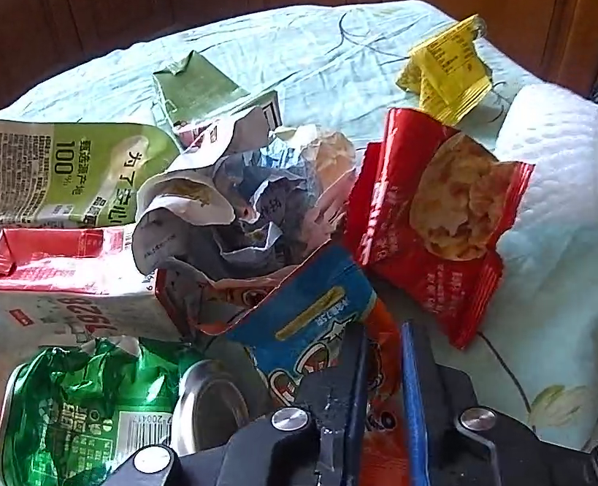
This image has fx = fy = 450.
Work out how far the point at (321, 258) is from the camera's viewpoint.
11.7 cm.
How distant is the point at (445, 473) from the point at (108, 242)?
14.0 cm.
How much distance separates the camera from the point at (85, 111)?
31.0 cm.
